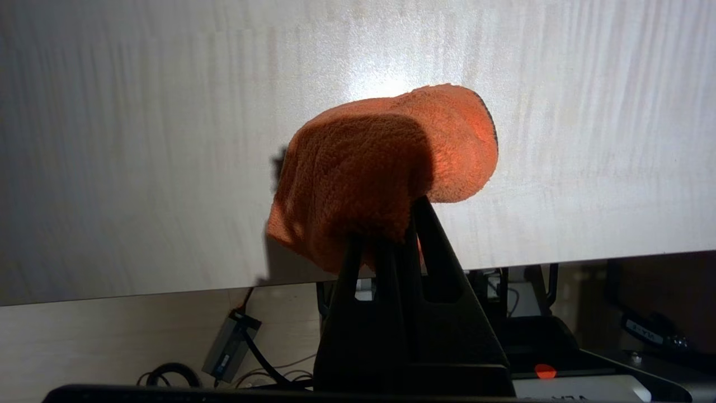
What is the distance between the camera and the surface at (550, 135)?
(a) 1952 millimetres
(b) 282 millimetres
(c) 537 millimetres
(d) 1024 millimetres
b
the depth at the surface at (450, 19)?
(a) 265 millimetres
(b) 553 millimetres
a
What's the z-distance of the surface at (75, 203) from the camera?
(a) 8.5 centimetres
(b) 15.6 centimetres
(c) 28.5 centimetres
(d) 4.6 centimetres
c
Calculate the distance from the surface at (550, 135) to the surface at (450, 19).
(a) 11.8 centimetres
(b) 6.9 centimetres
a
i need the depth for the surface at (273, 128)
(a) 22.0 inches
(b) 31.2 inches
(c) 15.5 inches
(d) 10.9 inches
d
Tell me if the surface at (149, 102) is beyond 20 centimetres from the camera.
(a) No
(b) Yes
b
